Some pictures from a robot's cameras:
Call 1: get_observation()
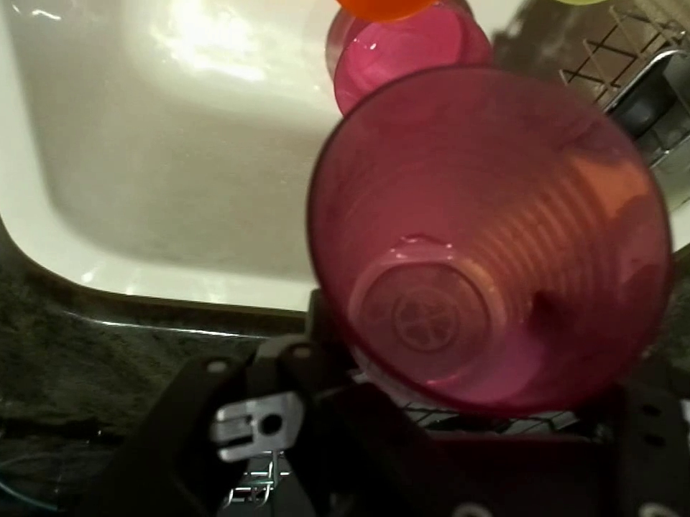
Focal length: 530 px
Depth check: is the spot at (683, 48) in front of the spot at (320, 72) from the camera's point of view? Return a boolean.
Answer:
True
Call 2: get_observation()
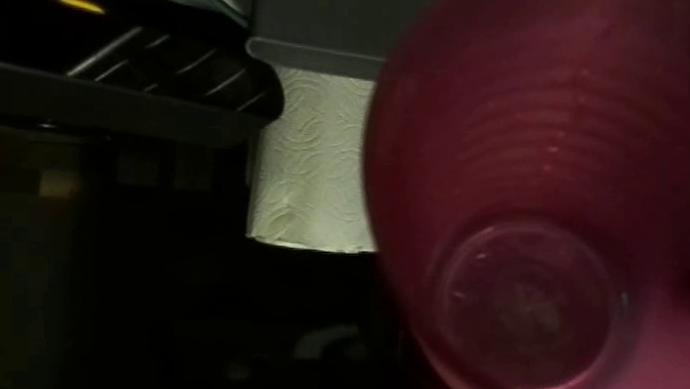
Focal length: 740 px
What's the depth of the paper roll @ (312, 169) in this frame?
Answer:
The z-distance from the camera to the paper roll @ (312, 169) is 644 mm.
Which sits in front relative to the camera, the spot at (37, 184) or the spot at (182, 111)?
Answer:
Looking at the spot at (37, 184) and the spot at (182, 111), the camera sits closer to the spot at (182, 111).
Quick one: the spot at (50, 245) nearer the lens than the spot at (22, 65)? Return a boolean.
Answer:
False
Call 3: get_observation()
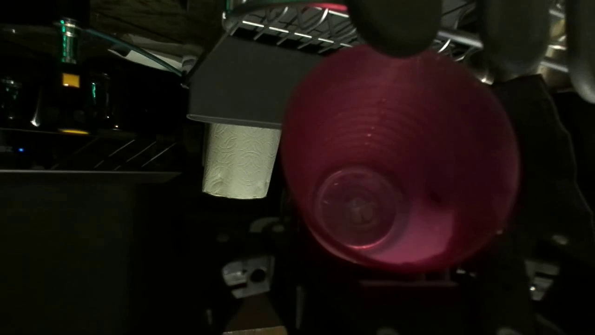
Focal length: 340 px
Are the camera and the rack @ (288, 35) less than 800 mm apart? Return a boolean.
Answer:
True
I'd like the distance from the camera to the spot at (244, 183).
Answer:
The camera is separated from the spot at (244, 183) by 641 mm.
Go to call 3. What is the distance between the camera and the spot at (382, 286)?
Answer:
The estimated depth of the spot at (382, 286) from the camera is 92 mm.
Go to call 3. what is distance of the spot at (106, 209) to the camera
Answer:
Along the camera's viewing axis, the spot at (106, 209) is 1435 mm out.
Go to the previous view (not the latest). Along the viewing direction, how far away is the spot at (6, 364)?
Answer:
The spot at (6, 364) has a depth from the camera of 1476 mm.
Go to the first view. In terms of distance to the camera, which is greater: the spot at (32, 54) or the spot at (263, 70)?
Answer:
Of the spot at (32, 54) and the spot at (263, 70), the one with the larger depth is the spot at (263, 70).
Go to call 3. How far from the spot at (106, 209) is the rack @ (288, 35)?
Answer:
The distance of the rack @ (288, 35) from the spot at (106, 209) is about 1325 mm.
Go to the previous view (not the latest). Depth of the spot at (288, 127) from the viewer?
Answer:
The estimated depth of the spot at (288, 127) from the camera is 646 mm.
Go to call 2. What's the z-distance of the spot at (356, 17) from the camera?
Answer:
The spot at (356, 17) has a depth from the camera of 461 mm.
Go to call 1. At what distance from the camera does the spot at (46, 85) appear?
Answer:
The range from the camera to the spot at (46, 85) is 291 mm.
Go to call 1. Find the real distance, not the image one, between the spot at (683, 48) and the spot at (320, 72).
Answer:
The Euclidean distance from the spot at (683, 48) to the spot at (320, 72) measures 266 mm.
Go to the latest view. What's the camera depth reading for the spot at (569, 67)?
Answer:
The scene depth at the spot at (569, 67) is 162 mm.
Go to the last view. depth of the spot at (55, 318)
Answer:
The picture puts the spot at (55, 318) at a depth of 1347 mm.
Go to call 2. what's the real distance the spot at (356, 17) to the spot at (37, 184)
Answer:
The direct distance between the spot at (356, 17) and the spot at (37, 184) works out to 1229 mm.
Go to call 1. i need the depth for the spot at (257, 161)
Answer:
In camera coordinates, the spot at (257, 161) has a depth of 453 mm.
